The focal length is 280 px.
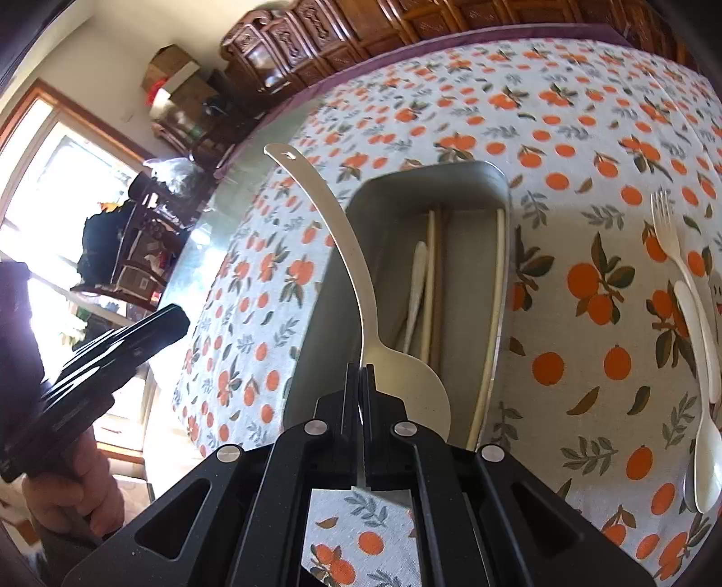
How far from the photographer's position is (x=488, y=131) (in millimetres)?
231

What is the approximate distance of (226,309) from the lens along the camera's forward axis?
1.235ft

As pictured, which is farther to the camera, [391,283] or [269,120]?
[269,120]

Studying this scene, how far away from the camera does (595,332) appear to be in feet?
0.415

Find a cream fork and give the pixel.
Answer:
(677, 253)

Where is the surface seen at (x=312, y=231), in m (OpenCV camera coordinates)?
(-0.056, -0.088, 0.322)

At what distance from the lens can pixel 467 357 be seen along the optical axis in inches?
6.74

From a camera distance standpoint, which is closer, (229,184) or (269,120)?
(229,184)

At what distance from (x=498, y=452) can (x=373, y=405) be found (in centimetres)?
4.6

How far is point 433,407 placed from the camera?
0.143 m

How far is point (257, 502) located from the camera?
0.049 meters

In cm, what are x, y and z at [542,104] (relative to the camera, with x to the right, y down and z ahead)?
(20.8, -22.8, 20.2)

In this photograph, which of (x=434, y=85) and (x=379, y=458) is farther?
(x=434, y=85)

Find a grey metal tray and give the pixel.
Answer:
[501,253]

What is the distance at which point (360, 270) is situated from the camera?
122mm

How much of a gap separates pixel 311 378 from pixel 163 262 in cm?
140.7

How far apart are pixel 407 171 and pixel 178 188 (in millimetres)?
1837

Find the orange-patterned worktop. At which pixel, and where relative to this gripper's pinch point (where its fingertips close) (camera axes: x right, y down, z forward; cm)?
[587, 361], offset (13.7, -0.2, -0.5)

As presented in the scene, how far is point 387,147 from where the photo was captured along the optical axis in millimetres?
311

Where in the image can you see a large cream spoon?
(357, 289)

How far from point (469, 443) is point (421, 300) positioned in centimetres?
10.7
